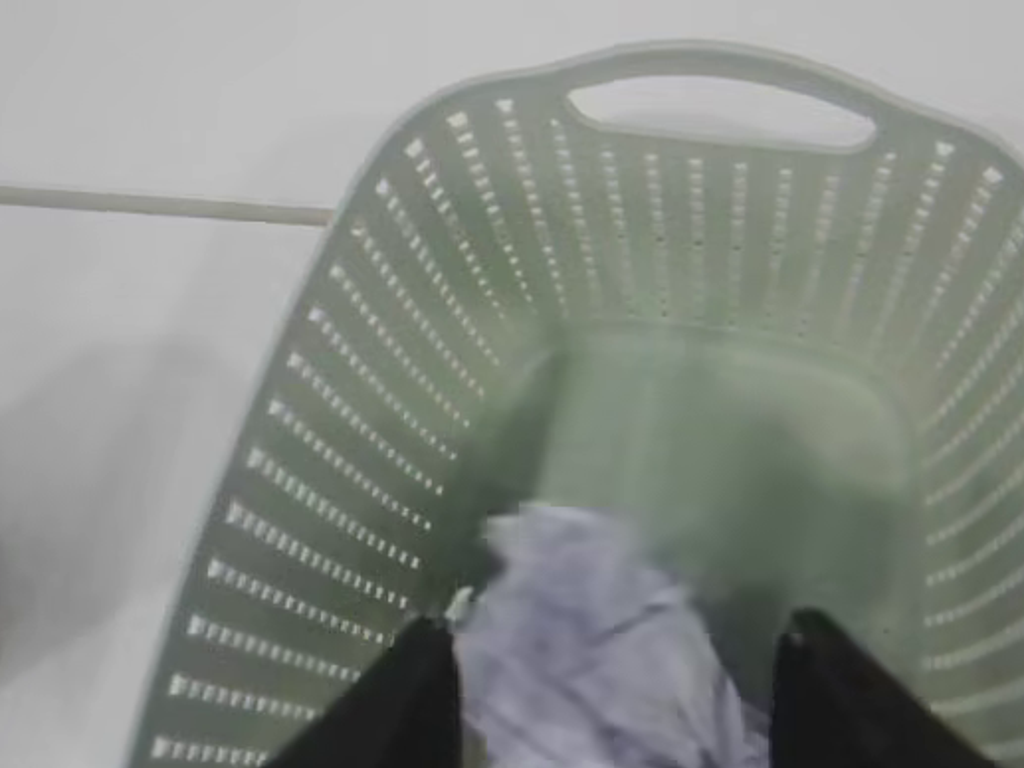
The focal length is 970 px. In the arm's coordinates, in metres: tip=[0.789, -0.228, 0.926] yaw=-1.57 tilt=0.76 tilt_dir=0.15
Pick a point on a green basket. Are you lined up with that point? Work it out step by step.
Green basket: pixel (793, 357)
Going straight down, the gripper lands at: (674, 702)
Gap right in the image ≈ 0.036 m
Gap up in the image ≈ 0.093 m
Image right, in the arm's axes = (cos(yaw), sin(yaw)) = (cos(-1.57), sin(-1.57)) = (0.001, -1.000)
Image up, in the arm's axes = (-sin(yaw), cos(yaw)) = (1.000, 0.001)
Move = gap right × image right + gap up × image up = 0.036 × (0.001, -1.000) + 0.093 × (1.000, 0.001) = (0.093, -0.036) m
New position = tip + move = (0.789, -0.228) + (0.093, -0.036) = (0.882, -0.264) m
Distance to move = √(0.093² + (-0.036)²) = 0.100 m
Lined up (within 0.02 m)? 0.100 ≥ 0.02, so no
